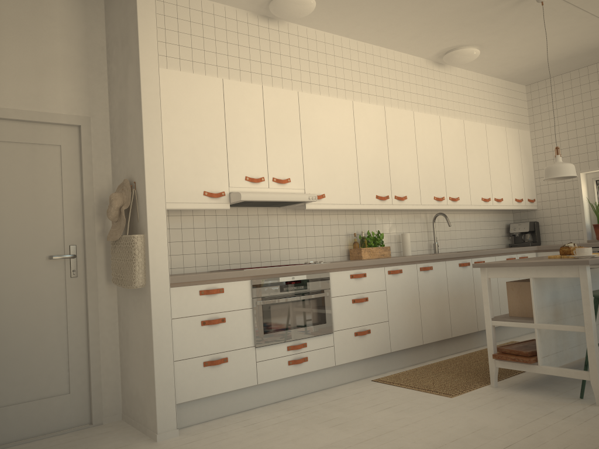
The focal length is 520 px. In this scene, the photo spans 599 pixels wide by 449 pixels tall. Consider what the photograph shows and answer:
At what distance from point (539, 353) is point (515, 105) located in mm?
3760

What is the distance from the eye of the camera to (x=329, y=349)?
3.84 meters

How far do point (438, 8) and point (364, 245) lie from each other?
6.78ft

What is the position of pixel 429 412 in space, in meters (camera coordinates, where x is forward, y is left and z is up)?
(3.16, -0.79, -1.17)

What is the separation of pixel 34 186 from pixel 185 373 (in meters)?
1.52

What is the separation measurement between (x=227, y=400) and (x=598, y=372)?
7.44 feet

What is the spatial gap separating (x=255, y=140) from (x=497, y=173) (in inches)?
126

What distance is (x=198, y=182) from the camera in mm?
3573

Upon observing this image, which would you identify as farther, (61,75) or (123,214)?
(61,75)

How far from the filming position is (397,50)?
196 inches

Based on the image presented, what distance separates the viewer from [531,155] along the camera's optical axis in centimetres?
629

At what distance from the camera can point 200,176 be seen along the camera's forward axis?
3.59m

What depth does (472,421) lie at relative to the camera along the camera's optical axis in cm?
295

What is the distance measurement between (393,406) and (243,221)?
1787 millimetres

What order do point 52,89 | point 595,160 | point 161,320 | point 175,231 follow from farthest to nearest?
point 595,160 > point 175,231 > point 52,89 > point 161,320

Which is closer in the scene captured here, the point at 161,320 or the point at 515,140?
the point at 161,320

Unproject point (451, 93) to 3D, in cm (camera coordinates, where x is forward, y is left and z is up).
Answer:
(545, -159, 133)

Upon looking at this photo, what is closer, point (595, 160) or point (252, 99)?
point (252, 99)

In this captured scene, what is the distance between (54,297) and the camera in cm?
330

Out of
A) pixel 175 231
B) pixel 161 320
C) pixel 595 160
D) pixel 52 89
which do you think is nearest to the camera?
pixel 161 320

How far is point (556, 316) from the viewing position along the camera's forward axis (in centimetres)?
352

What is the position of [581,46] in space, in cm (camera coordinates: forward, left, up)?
(519, -282, 174)

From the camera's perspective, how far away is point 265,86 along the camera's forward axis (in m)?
4.00
